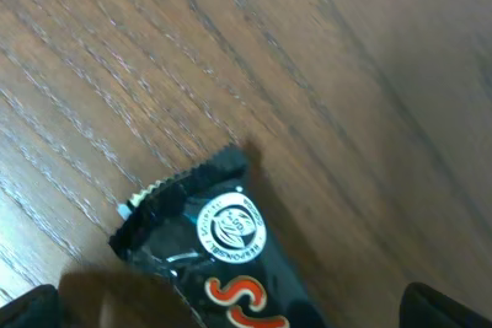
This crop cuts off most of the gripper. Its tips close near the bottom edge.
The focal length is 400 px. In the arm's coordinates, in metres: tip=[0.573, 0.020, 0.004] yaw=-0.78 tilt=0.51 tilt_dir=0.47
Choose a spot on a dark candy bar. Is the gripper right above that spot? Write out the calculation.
Dark candy bar: at (194, 238)
Where the gripper would land: (224, 316)
Gap right in the picture ≈ -0.008 m
Gap up in the picture ≈ 0.019 m
Picture right, in the arm's axes = (cos(yaw), sin(yaw)) = (cos(-0.78), sin(-0.78)) = (0.711, -0.703)
Picture up, in the arm's axes = (-sin(yaw), cos(yaw)) = (0.703, 0.711)
Move = gap right × picture right + gap up × picture up = -0.008 × (0.711, -0.703) + 0.019 × (0.703, 0.711) = (0.008, 0.019) m
New position = tip + move = (0.573, 0.020) + (0.008, 0.019) = (0.581, 0.039) m
Length of the move = √(0.008² + 0.019²) = 0.021 m
Lined up (within 0.02 m)? 0.021 ≥ 0.02, so no
